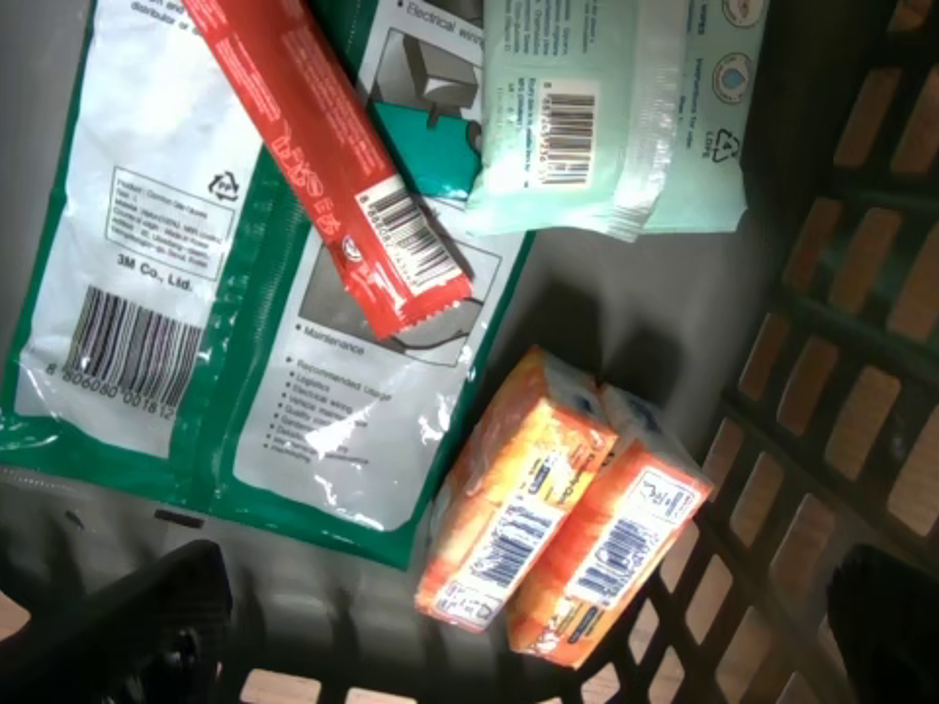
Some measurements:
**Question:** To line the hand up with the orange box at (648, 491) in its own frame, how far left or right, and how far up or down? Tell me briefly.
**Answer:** Move 3.5 cm to the right and 4.1 cm down.

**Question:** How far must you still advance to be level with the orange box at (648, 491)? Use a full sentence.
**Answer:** Along the tool axis, the orange box at (648, 491) sits beyond the tool tip by 7.3 cm.

